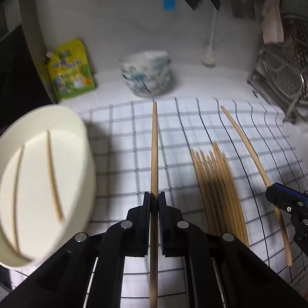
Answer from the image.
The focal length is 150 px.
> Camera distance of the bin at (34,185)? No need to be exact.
Roughly 19 cm.
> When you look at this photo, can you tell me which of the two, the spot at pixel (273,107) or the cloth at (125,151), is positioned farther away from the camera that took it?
The spot at pixel (273,107).
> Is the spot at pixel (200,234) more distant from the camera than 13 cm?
No.
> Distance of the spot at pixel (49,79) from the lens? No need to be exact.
Roughly 31 cm.
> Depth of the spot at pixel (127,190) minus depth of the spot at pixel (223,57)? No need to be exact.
Roughly -15 cm.
